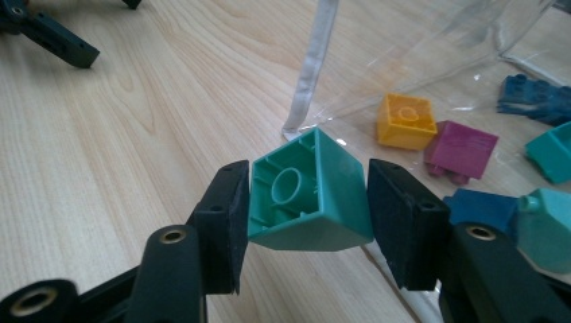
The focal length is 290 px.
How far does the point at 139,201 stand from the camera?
0.169m

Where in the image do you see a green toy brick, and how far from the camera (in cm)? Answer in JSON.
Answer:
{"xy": [310, 194], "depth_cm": 9.5}

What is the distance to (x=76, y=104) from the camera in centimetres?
20.8

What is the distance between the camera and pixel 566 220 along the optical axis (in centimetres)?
14.5

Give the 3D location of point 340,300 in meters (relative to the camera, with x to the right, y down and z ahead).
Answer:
(0.028, 0.070, 0.146)

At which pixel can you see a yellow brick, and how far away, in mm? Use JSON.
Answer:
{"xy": [406, 121], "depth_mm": 190}

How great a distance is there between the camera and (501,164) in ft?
0.672

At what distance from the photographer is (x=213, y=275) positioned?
0.073m

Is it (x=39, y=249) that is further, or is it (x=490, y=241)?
(x=39, y=249)

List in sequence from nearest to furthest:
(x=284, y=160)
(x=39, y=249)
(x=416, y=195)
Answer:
(x=416, y=195), (x=284, y=160), (x=39, y=249)

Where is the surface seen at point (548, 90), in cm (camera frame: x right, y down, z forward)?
(20.9, -5.6, 23.1)

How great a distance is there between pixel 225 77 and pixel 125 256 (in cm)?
15.0

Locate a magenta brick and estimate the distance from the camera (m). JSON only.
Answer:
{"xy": [461, 151], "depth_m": 0.181}

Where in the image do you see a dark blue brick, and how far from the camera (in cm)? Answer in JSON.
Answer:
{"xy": [482, 209], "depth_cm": 15.2}

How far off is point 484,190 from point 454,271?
15.5 centimetres

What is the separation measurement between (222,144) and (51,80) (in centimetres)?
14.6

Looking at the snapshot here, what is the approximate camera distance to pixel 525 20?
0.251m

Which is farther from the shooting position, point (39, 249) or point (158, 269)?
point (39, 249)

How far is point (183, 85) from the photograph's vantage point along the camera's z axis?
228 mm

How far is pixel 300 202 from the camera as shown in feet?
0.310

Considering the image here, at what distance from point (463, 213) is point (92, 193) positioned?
0.688 feet
